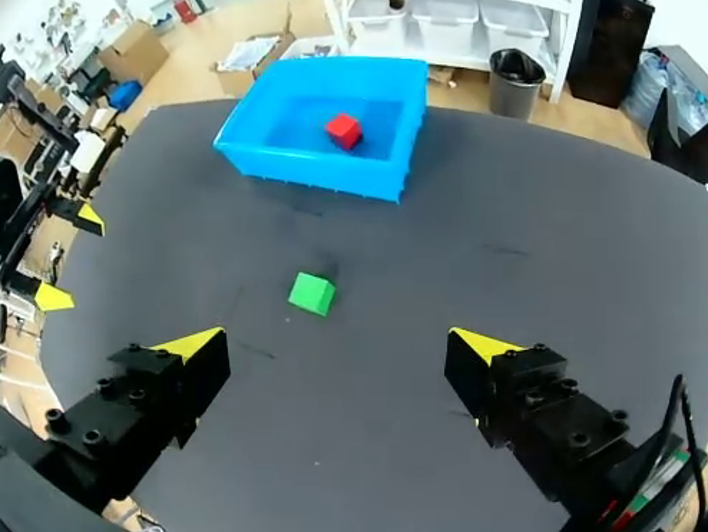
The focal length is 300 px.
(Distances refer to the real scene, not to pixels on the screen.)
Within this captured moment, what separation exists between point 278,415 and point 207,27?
11.672 feet

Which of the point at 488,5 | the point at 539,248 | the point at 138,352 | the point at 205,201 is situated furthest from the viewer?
the point at 488,5

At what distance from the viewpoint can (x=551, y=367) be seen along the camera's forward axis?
0.070 metres

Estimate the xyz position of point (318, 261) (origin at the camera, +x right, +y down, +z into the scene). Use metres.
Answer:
(-0.036, -0.004, 0.311)

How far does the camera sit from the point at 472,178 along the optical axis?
0.301 m

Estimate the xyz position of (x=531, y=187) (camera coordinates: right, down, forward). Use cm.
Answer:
(19.3, -8.0, 28.1)

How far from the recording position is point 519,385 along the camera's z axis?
0.069m

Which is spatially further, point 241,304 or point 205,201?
point 205,201

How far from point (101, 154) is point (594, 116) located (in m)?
3.114

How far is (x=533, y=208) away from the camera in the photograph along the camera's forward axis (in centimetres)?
27.3

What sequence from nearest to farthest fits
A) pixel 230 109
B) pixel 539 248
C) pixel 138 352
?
pixel 138 352 → pixel 539 248 → pixel 230 109

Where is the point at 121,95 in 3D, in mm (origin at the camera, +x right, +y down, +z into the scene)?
(-2129, -1458, 1803)

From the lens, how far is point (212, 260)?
34.2cm

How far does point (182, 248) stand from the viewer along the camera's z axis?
35.9cm

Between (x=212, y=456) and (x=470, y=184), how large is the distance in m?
0.415

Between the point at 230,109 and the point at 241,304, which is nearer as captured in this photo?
the point at 241,304

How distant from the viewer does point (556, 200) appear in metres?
0.269

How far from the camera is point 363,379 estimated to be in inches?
10.38

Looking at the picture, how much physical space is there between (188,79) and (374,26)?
163.3cm

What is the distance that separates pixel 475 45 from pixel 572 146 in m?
1.210

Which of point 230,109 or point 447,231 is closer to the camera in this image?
point 447,231

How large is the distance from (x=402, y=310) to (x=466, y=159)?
0.182m

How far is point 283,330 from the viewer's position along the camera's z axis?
29.5 centimetres
